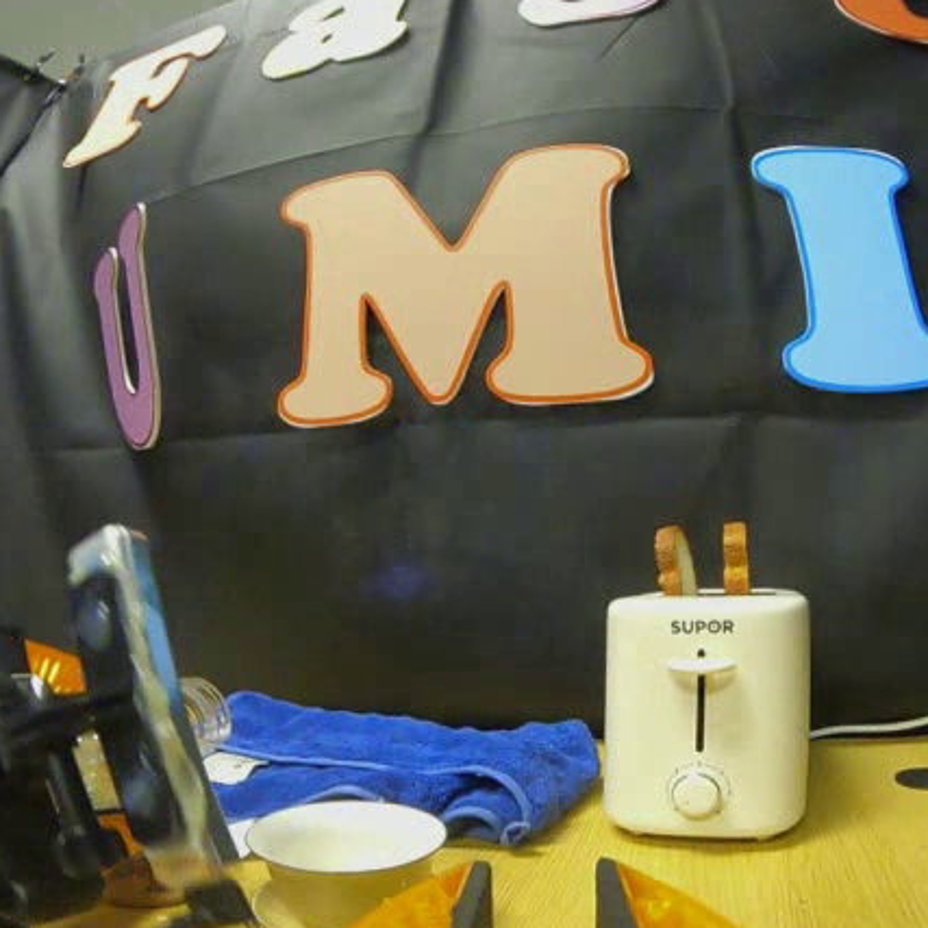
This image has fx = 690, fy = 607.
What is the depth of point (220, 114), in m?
0.69
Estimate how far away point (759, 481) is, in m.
0.59
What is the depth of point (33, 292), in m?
0.78
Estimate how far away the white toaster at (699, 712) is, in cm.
42.0
